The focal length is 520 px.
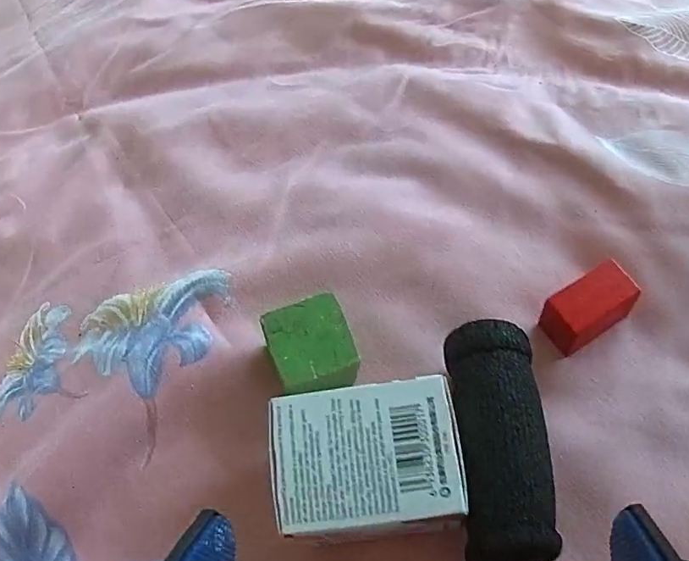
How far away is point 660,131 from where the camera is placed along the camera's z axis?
25.1 cm

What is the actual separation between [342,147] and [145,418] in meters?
0.16

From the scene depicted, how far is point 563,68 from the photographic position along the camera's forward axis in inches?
11.72

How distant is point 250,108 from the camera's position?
296 mm

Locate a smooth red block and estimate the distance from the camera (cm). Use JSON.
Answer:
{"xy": [590, 308], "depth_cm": 18.8}

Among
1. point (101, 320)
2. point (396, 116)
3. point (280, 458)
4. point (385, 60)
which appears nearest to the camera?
point (280, 458)

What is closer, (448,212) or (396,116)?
(448,212)

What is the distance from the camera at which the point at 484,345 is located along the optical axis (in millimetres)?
173

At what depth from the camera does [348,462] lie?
0.14 meters

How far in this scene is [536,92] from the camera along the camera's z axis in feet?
0.92

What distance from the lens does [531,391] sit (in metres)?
0.16

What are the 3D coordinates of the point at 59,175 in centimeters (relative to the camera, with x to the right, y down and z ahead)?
(-18.7, -7.5, 30.0)

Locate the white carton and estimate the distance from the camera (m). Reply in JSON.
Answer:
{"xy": [370, 453], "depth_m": 0.143}

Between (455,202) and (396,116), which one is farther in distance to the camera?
(396,116)

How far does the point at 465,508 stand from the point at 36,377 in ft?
0.66

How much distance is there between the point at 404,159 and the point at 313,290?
8.5 cm

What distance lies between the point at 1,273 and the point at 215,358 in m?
0.17

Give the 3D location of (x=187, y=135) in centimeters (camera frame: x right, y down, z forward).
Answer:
(-9.4, -8.8, 29.1)

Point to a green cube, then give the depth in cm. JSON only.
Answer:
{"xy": [308, 341], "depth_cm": 18.2}

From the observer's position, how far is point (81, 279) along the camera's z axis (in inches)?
9.51

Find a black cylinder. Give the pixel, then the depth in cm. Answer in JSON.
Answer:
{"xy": [504, 446], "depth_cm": 14.9}
